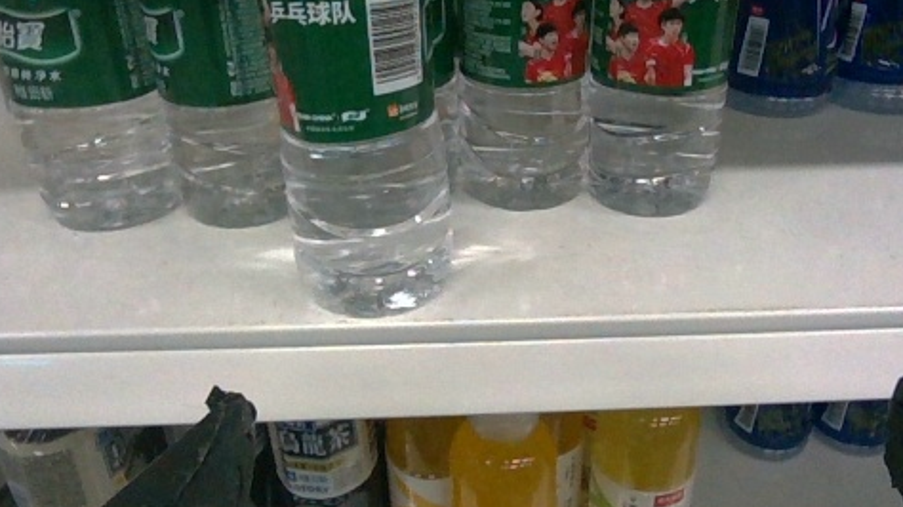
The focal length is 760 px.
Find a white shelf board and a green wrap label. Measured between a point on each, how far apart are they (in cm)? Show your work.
White shelf board: pixel (862, 250), depth ≈ 33.3 cm
Green wrap label: pixel (662, 14), depth ≈ 31.0 cm
Gap in the image plane ≈ 13.4 cm
Depth gap = 33.3 − 31.0 = 2.3 cm
Straight-line distance = √(gap in the image plane² + depth gap²) = √(13.4² + 2.3²) = 13.6 cm
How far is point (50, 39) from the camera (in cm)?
30.3
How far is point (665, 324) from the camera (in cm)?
29.0
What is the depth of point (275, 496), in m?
0.510
